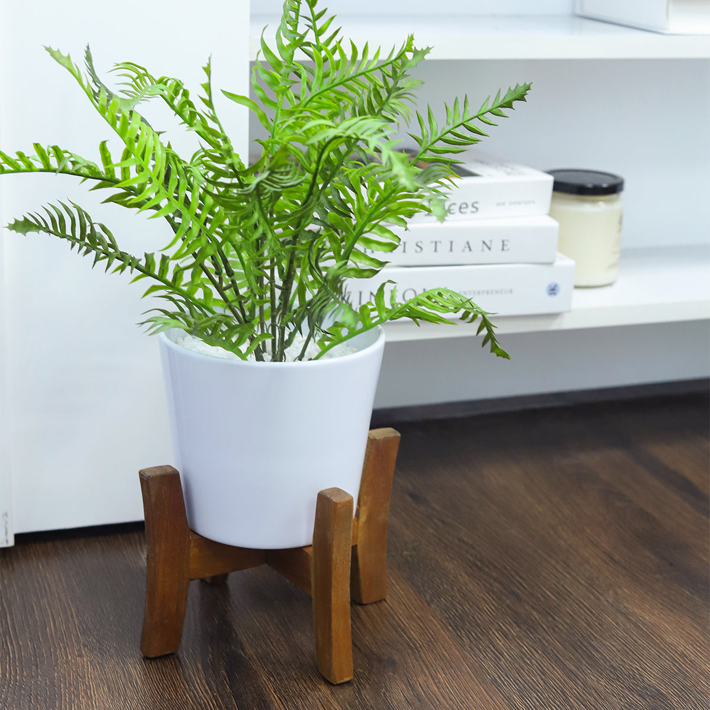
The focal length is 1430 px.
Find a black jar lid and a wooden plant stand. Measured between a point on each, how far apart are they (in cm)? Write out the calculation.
Black jar lid: pixel (586, 181), depth ≈ 134.6 cm
Wooden plant stand: pixel (306, 567), depth ≈ 109.7 cm
Difference across the image ≈ 41.3 cm
Depth difference = 134.6 - 109.7 = 24.9 cm
Straight-line distance = √(difference across the image² + depth difference²) = √(41.3² + 24.9²) = 48.2 cm
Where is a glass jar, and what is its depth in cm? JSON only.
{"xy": [589, 222], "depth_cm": 134.9}
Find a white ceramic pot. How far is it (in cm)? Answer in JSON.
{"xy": [267, 439], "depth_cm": 103.3}
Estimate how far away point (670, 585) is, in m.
1.206
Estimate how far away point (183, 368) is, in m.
1.035
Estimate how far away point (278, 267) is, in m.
1.044
